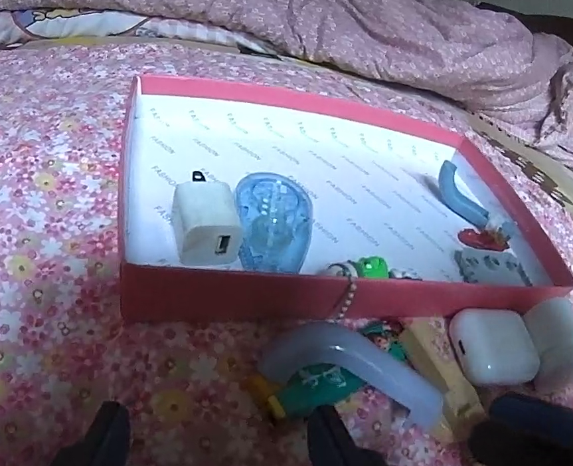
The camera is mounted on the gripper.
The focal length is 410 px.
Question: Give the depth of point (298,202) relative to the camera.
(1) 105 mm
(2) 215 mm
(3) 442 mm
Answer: (2) 215 mm

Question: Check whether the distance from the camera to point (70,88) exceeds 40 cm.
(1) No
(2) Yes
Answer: (1) No

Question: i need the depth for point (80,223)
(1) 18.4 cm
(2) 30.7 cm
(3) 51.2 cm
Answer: (1) 18.4 cm

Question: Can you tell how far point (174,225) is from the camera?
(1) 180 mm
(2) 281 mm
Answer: (1) 180 mm

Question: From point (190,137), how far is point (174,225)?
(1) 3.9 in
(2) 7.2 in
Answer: (1) 3.9 in

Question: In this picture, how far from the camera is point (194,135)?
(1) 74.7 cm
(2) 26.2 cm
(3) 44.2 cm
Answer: (2) 26.2 cm

